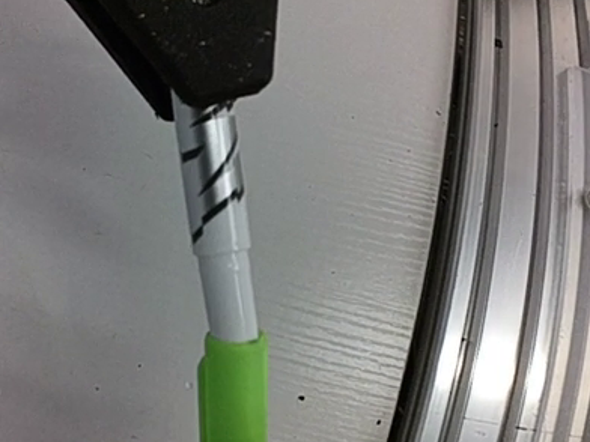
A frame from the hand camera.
the spot at pixel 569,74 camera depth ... 0.268 m.
distance from camera to the spot at pixel 419,42 ... 0.276 m.
Euclidean the spot at pixel 419,42–the spot at pixel 569,74 ... 0.094 m.
